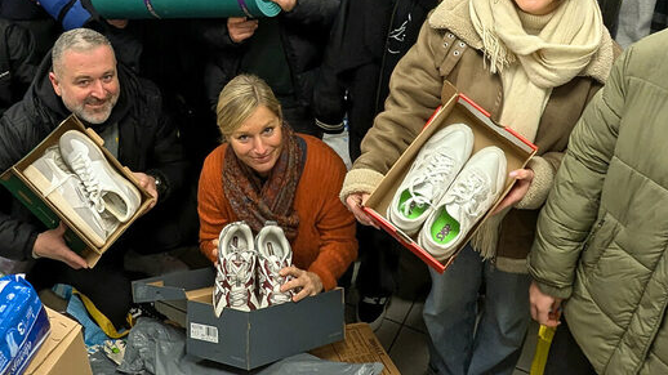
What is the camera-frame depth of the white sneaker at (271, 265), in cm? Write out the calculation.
Edge pixels: (271, 222), (276, 305)
Real size across the view ~ 21.6 cm
Apparent size = sqrt((276 - 271)**2 + (305 - 222)**2) = 83 px
Focal length ~ 720 px
Depth = focal length * real size / apparent size = 720 * 21.6 / 83 = 187.4 cm
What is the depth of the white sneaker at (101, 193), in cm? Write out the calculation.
Edge pixels: (70, 129), (121, 232)
Real size across the view ~ 31.1 cm
Apparent size = sqrt((121 - 70)**2 + (232 - 129)**2) = 115 px
Depth = focal length * real size / apparent size = 720 * 31.1 / 115 = 194.7 cm
